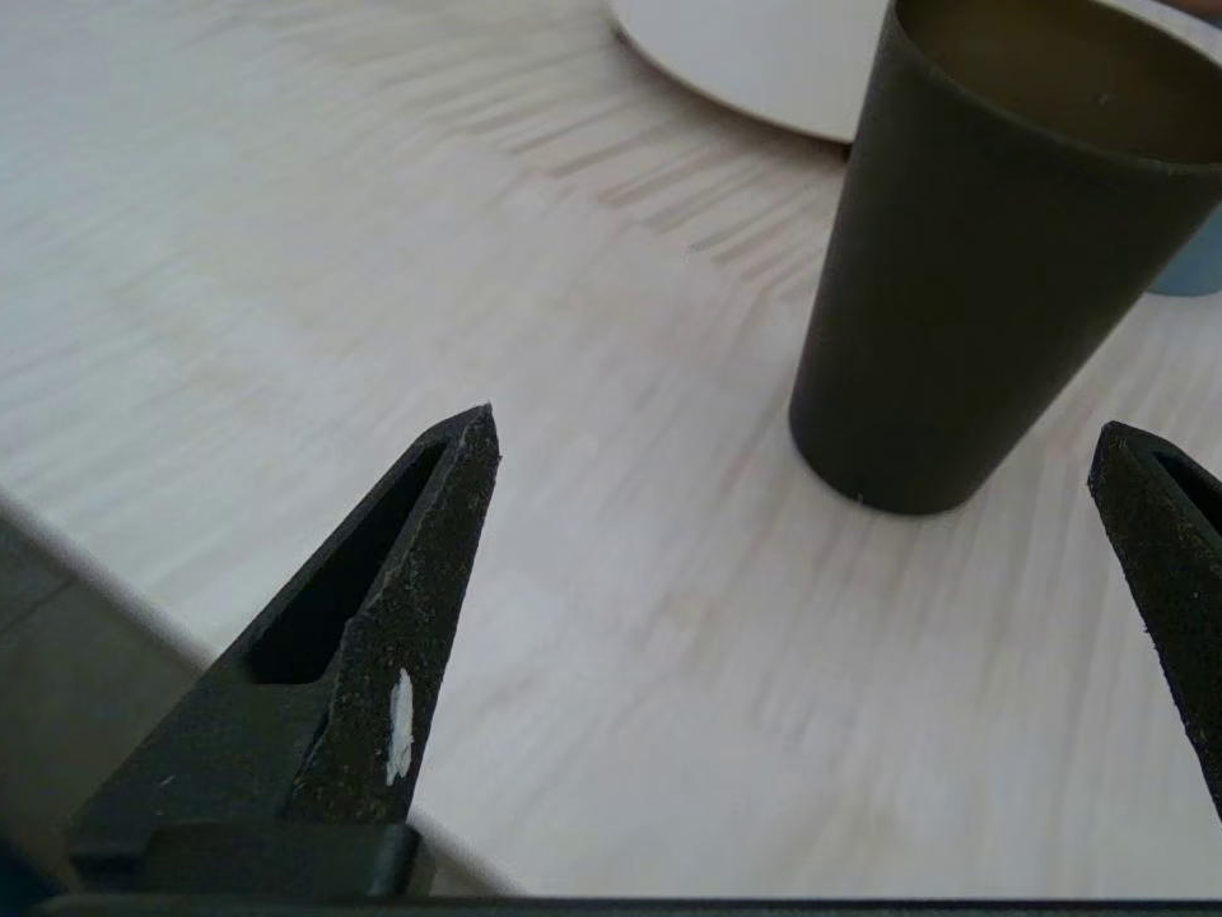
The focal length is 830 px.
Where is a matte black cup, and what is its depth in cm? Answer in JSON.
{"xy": [1006, 250], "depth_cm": 17.6}
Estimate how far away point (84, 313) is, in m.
0.246
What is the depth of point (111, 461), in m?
0.215
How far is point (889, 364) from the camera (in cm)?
21.1
